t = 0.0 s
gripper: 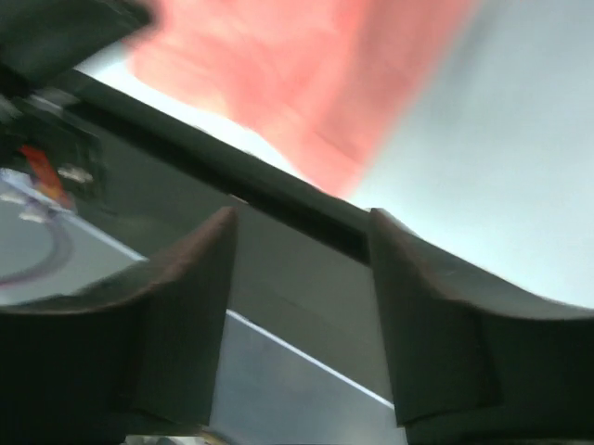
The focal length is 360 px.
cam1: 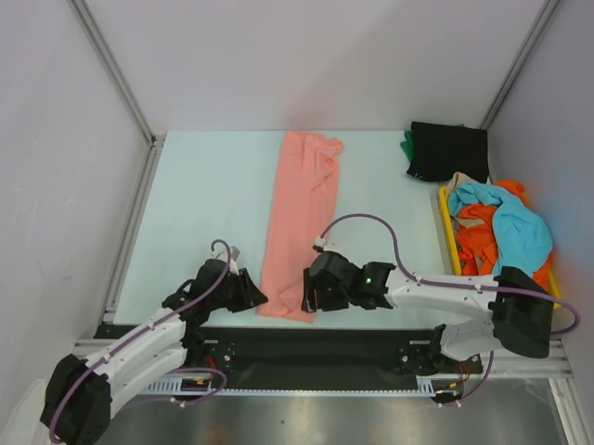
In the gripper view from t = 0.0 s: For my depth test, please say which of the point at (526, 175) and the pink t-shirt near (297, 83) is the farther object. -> pink t-shirt near (297, 83)
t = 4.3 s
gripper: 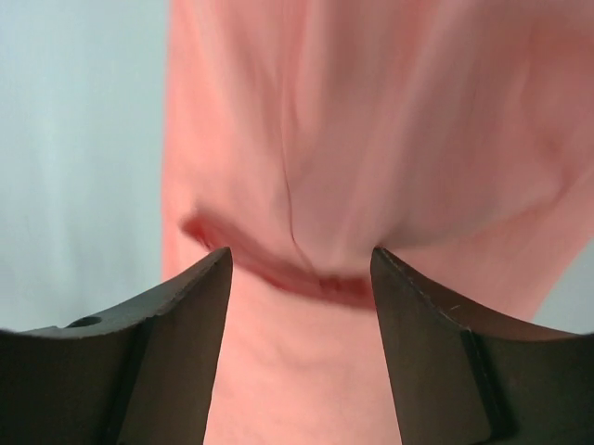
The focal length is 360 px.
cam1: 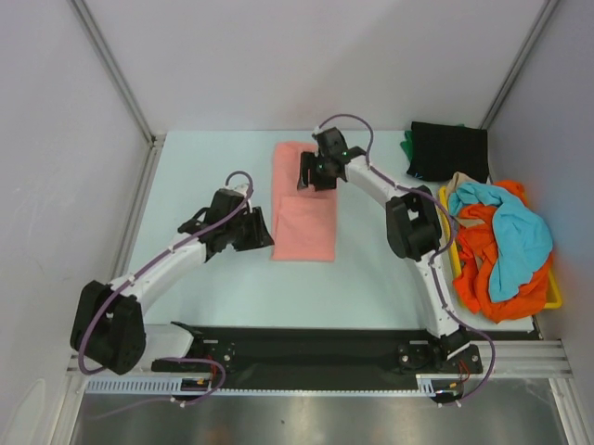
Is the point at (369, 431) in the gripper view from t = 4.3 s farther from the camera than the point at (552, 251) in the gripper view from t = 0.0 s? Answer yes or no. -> yes
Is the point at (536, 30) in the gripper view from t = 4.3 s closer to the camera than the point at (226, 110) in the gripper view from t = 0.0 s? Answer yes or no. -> yes
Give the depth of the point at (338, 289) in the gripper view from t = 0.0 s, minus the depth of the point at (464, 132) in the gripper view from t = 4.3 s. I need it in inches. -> 3.5
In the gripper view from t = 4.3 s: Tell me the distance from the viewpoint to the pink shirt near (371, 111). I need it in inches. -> 6.5
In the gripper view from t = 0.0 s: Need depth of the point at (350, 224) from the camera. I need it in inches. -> 8.4
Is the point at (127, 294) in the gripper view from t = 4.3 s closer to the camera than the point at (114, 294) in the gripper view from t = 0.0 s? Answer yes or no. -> no
